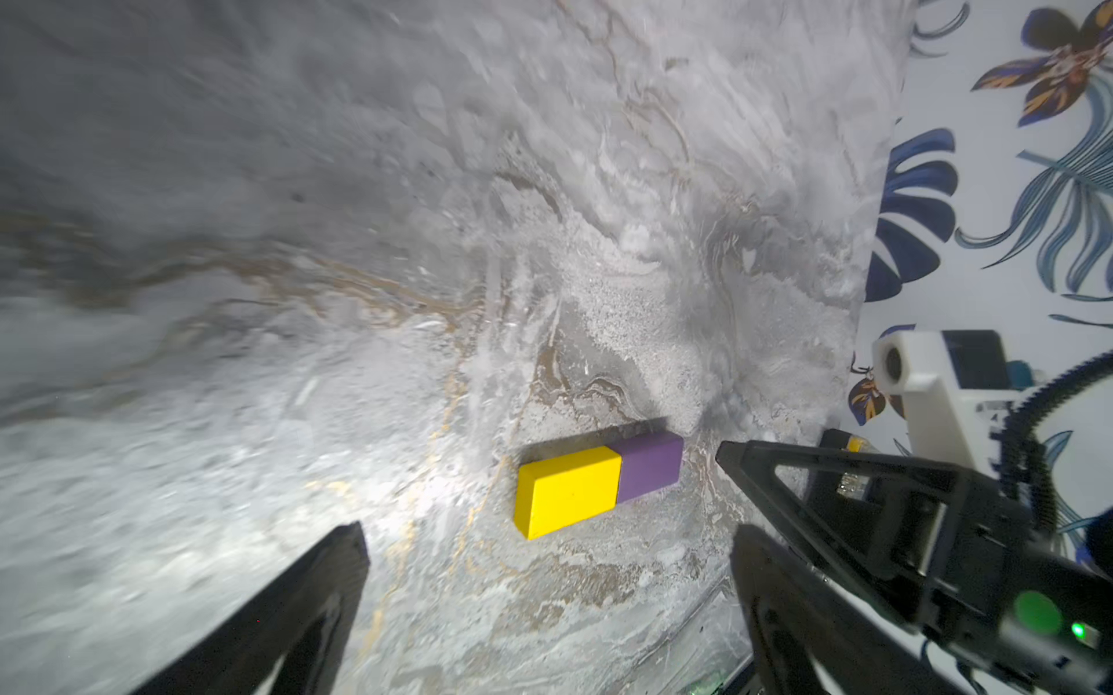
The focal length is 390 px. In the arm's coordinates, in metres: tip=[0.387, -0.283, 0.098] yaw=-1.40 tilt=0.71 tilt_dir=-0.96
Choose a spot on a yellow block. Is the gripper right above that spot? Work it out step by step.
Yellow block: pixel (566, 486)
Going straight down, the gripper lands at: (424, 429)
Gap right in the image ≈ 0.063 m
Gap up in the image ≈ -0.040 m
Image right, in the arm's axes = (cos(yaw), sin(yaw)) = (cos(-1.40), sin(-1.40)) = (0.170, -0.985)
Image up, in the arm's axes = (-sin(yaw), cos(yaw)) = (0.985, 0.170)
Move = gap right × image right + gap up × image up = 0.063 × (0.170, -0.985) + (-0.040) × (0.985, 0.170) = (-0.029, -0.069) m
Goal = tip + move = (0.387, -0.283) + (-0.029, -0.069) = (0.358, -0.352) m
Length of the move = √((-0.029)² + (-0.069)²) = 0.075 m
Lined up (within 0.02 m)? 0.075 ≥ 0.02, so no
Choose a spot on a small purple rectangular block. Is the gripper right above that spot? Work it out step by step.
Small purple rectangular block: pixel (651, 454)
Going straight down, the gripper lands at: (424, 429)
Gap right in the image ≈ 0.128 m
Gap up in the image ≈ -0.044 m
Image right, in the arm's axes = (cos(yaw), sin(yaw)) = (cos(-1.40), sin(-1.40)) = (0.170, -0.985)
Image up, in the arm's axes = (-sin(yaw), cos(yaw)) = (0.985, 0.170)
Move = gap right × image right + gap up × image up = 0.128 × (0.170, -0.985) + (-0.044) × (0.985, 0.170) = (-0.022, -0.134) m
Goal = tip + move = (0.387, -0.283) + (-0.022, -0.134) = (0.365, -0.417) m
Length of the move = √((-0.022)² + (-0.134)²) = 0.136 m
Lined up (within 0.02 m)? 0.136 ≥ 0.02, so no
